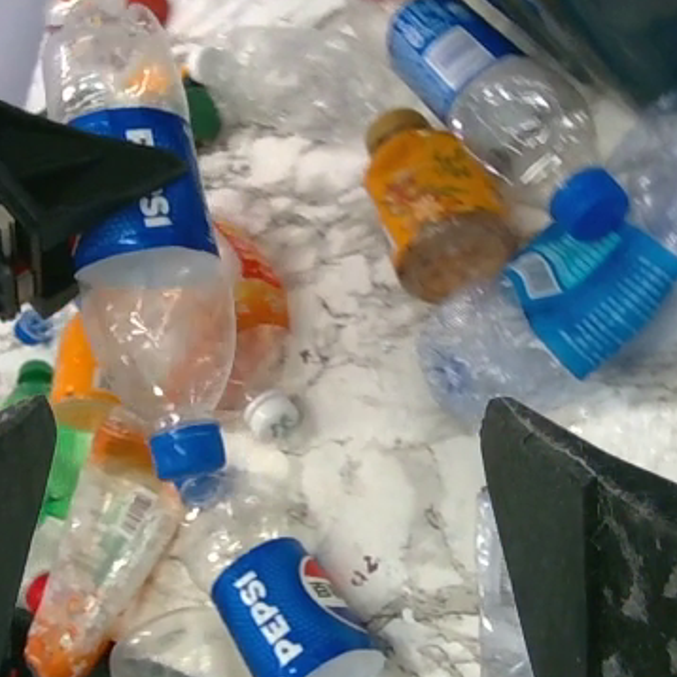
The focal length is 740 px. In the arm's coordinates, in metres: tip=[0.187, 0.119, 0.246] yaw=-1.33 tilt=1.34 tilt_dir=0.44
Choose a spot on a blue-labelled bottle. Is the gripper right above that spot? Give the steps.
Blue-labelled bottle: pixel (150, 275)
Going straight down, the gripper lands at: (653, 520)
Offset right in the picture ≈ -0.129 m
Offset up in the picture ≈ 0.098 m
Picture right, in the arm's axes = (cos(yaw), sin(yaw)) = (cos(-1.33), sin(-1.33)) = (0.238, -0.971)
Picture up, in the arm's axes = (-sin(yaw), cos(yaw)) = (0.971, 0.238)
Move = offset right × picture right + offset up × picture up = -0.129 × (0.238, -0.971) + 0.098 × (0.971, 0.238) = (0.064, 0.149) m
New position = tip + move = (0.187, 0.119) + (0.064, 0.149) = (0.251, 0.268) m
Length of the move = √(0.064² + 0.149²) = 0.162 m
Lined up (within 0.02 m)? 0.162 ≥ 0.02, so no
